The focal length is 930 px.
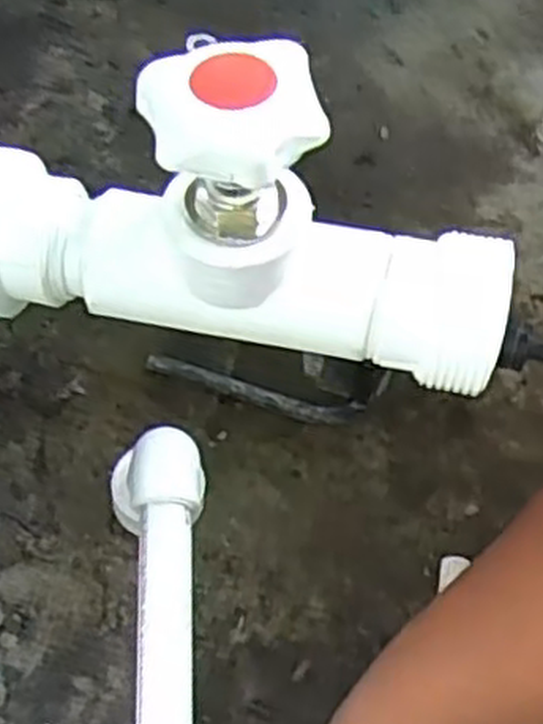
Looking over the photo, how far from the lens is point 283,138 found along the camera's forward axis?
0.238 m

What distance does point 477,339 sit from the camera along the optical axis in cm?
29.4

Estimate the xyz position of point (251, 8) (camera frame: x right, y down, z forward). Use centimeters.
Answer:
(-1.9, -35.0, 92.9)

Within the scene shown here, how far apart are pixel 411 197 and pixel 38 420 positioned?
1.230 ft

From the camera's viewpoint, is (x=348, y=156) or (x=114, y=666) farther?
(x=348, y=156)

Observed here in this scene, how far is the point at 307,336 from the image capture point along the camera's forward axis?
0.298 m

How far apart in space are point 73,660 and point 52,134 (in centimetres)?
45.6

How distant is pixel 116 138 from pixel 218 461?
33.2 centimetres

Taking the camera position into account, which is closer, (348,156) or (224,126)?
(224,126)

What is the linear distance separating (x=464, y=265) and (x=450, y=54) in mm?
689

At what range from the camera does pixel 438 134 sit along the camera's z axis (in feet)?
2.831

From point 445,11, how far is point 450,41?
0.043 metres

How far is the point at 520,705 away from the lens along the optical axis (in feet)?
1.143

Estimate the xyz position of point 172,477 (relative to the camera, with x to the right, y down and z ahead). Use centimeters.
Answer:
(-6.1, 7.1, 57.1)

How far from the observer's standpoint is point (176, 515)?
560 millimetres

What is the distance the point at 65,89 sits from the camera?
85.2cm

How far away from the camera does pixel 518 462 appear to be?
2.185 ft

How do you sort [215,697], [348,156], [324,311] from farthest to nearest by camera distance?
[348,156], [215,697], [324,311]

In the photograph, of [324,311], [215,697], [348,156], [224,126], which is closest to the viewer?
[224,126]

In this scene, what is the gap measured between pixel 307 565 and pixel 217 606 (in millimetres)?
67

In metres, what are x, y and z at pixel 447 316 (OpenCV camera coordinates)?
(0.056, -0.014, 0.294)

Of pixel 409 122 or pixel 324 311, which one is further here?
pixel 409 122

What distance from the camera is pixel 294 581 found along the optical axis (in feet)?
2.058
